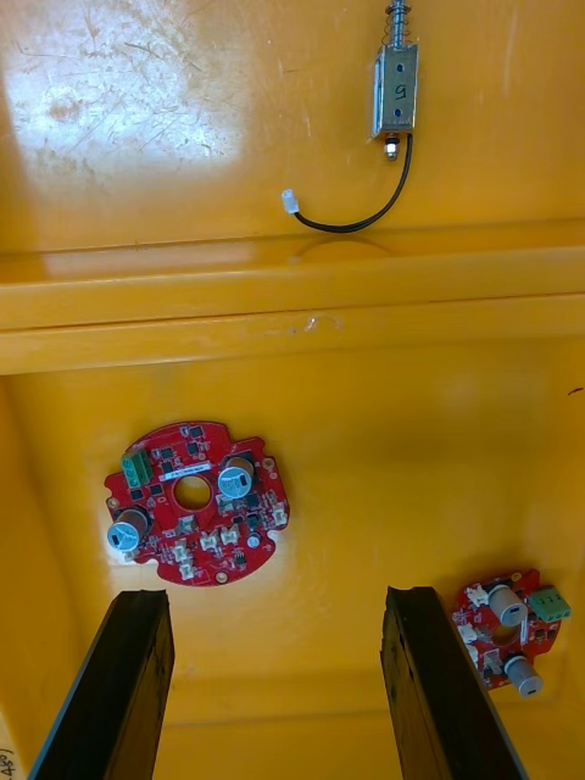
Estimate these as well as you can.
> Width across the circuit boards, please. [m]
0.093
> How far away from the viewer does the circuit boards sit? [m]
0.252
